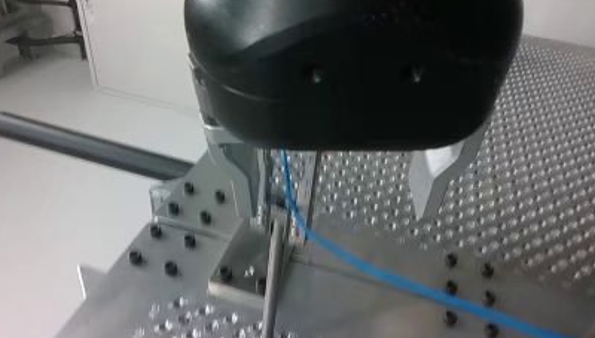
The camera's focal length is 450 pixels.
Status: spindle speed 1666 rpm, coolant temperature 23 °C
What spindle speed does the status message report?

The reported spindle speed is 1666 rpm.

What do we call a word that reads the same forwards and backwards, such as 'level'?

Such a word is called a palindrome.

Let me know the depth of the spot at pixel [91, 18]. [centimetres]

170cm.

In three-dimensional space, how far apart are the spot at pixel [139, 198] and the spot at pixel [67, 101], in centimetres?

67cm.

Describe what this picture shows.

A black gripper body with metal fingers hangs over a metal table covered in holes, with a blue cable running across metal plates fixed by dark bolts.

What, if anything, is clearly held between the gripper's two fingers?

Nothing is clearly held

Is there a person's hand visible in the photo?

No, none is visible

Please tell me the depth of the point near [271, 288] as seen from the camera. [centimetres]

27cm.

How far is it from the point near [271, 288] over to the spot at pixel [305, 328], in centimetres?

7cm.

